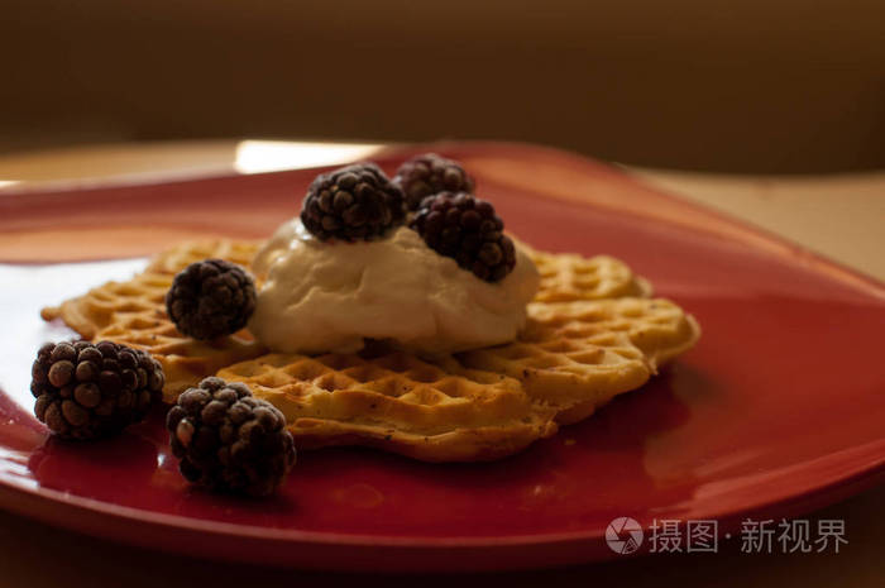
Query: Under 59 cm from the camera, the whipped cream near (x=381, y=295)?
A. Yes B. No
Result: A. Yes
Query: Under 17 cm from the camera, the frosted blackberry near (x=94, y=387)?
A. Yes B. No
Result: B. No
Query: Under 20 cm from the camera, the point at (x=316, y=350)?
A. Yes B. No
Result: B. No
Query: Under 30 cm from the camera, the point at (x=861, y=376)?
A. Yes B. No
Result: B. No
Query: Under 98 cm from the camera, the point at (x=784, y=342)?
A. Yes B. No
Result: A. Yes
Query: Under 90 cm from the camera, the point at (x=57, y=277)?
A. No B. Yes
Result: B. Yes
